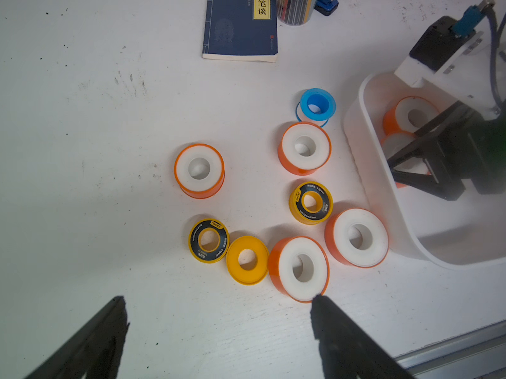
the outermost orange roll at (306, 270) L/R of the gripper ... Right.
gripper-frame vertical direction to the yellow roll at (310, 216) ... Down.
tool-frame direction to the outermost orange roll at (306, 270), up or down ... Down.
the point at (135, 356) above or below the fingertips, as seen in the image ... Below.
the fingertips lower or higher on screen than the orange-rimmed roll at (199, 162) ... Lower.
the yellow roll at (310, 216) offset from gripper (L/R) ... Right by 113 mm.
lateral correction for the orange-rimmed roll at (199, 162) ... Left.
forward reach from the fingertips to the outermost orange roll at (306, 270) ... 134 mm.
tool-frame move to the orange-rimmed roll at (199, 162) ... Left by 39 mm; down by 21 mm; forward by 226 mm.
